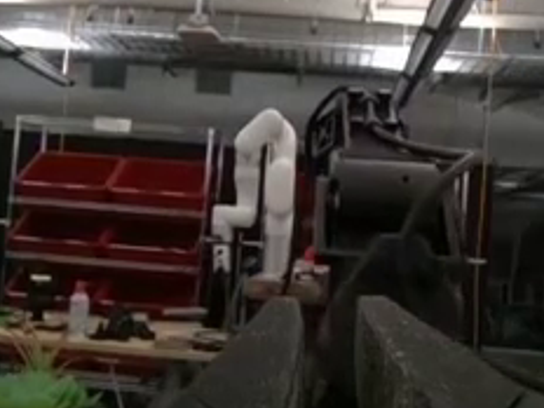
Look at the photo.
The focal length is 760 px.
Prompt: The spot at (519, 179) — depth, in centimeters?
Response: 493.9 cm

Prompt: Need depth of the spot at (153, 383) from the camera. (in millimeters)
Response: 2795 mm

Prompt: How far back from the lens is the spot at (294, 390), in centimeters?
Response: 7.8 cm

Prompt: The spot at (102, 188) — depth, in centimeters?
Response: 366.3 cm

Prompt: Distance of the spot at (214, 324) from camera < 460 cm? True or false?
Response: true

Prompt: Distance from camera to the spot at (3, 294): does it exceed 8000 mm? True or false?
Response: false

